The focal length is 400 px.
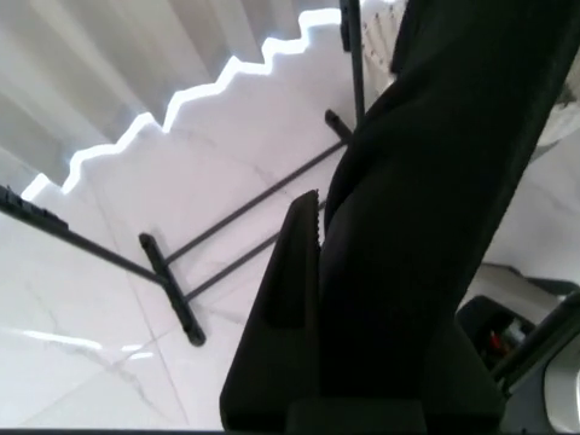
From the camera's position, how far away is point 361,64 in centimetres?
88.0

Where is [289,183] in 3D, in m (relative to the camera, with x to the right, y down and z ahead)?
(0.000, -0.108, 1.253)

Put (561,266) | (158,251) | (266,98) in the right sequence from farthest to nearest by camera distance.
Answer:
(266,98) → (158,251) → (561,266)

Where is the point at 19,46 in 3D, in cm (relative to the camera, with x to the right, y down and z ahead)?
(-69.8, -44.3, 103.8)

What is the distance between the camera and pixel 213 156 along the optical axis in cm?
134.0

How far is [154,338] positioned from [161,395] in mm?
153

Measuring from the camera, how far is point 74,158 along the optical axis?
139.8 centimetres

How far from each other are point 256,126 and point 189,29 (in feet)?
1.180

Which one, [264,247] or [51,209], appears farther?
[51,209]

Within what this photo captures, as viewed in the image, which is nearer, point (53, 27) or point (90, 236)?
point (53, 27)

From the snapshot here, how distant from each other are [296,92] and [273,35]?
0.239 m

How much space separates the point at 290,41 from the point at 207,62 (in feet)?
1.060

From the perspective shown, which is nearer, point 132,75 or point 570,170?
point 570,170

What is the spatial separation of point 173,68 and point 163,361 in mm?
933

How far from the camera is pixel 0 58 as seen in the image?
1.042 m

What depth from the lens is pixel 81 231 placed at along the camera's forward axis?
1.304 meters

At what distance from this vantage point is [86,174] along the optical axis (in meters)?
1.390

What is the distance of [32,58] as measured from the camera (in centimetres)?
107.3

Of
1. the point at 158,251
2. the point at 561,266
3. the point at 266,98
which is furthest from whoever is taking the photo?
the point at 266,98

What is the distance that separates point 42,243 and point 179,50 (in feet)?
2.529

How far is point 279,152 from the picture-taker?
1.303 m

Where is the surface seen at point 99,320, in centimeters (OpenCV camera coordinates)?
(-55.8, 30.4, 117.2)

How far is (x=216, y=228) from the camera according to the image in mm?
1226
